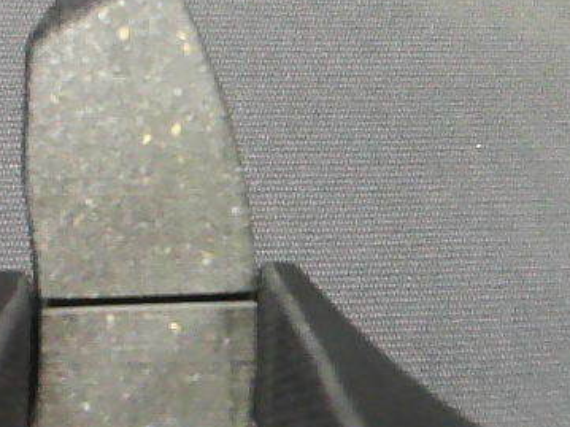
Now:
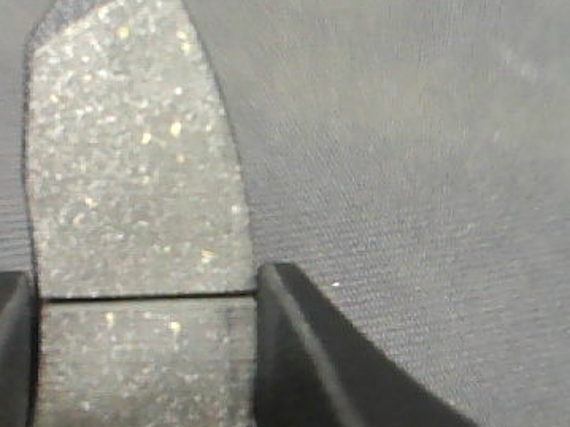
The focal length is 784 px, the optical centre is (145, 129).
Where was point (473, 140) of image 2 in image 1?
out of view
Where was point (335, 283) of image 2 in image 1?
[480, 138]
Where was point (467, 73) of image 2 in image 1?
out of view
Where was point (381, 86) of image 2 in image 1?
out of view
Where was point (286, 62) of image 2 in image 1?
out of view
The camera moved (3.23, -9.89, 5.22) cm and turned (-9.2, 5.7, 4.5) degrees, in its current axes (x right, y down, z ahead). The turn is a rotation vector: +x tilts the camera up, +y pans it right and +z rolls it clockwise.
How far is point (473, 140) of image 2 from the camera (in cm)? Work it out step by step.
Same point in image 1: out of view, so can't triangulate
Depth ~ 26.2 cm
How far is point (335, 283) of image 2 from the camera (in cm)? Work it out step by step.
Same point in image 1: (480, 138)
Lens distortion: small
Corrected for the turn = (480, 138) rotated by (9.2, -5.7, -4.5) degrees = (390, -10)
Shift in y = -10 - 283 = -293 px
Pixels from centre = -10 - 129 = -139 px
Depth = (focal length * move down - pixels from centre * move ahead) / shift = (784 * (-9.89) - (-139) * 5.22) / (-293) = (-7753.76 - (-725.58)) / (-293) = -7028.18 / (-293) = 24.0 cm
